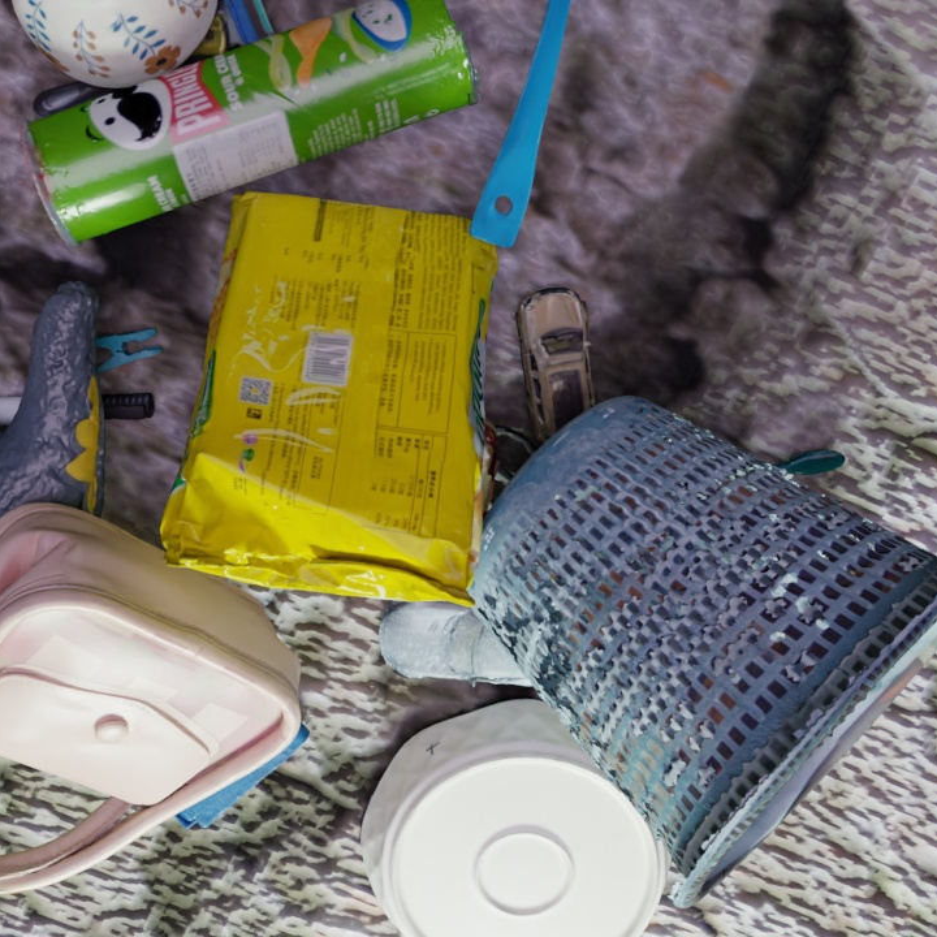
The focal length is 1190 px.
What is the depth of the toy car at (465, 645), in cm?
74.4
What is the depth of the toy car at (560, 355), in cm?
69.8
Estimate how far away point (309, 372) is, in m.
0.585
